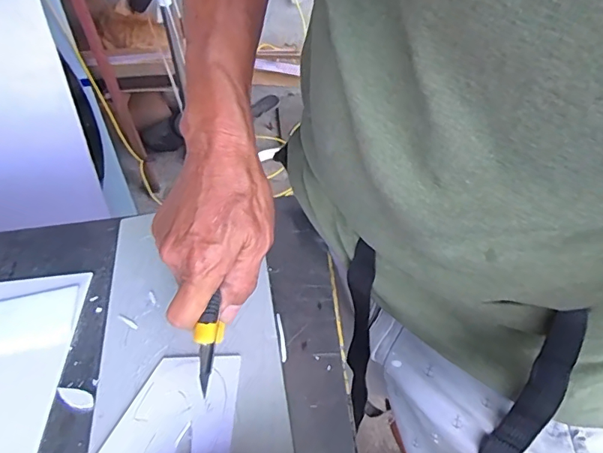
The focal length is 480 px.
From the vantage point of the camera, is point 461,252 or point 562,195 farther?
point 461,252

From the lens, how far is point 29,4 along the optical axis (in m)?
1.029

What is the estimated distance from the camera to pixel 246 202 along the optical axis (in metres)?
0.318

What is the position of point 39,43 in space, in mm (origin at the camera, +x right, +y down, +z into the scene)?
(-586, -408, 1069)

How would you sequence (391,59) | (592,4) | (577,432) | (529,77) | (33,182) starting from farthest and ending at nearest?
(33,182), (577,432), (391,59), (529,77), (592,4)

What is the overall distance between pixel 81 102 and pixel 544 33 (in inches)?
49.43

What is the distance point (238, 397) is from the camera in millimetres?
342

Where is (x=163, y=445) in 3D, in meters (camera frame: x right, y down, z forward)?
(-0.093, 0.147, 0.322)

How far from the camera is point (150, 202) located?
1.670 meters

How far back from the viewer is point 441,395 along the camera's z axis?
394 mm

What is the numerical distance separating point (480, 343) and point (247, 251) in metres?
0.180

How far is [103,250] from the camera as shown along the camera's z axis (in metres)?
0.453

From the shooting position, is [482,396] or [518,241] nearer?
[518,241]

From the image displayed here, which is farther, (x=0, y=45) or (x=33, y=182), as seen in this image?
(x=33, y=182)

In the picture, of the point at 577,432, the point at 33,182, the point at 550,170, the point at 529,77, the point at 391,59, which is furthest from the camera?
the point at 33,182

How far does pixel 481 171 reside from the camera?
22.4 cm

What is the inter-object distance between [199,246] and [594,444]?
31.2 centimetres

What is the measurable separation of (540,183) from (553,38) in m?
0.077

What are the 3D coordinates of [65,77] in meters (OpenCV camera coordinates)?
(-0.551, -0.348, 1.117)

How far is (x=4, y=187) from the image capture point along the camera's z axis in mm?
1183

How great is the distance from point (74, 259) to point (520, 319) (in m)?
0.383

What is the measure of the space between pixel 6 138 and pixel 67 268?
0.902 m

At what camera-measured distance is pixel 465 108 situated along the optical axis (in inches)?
8.07
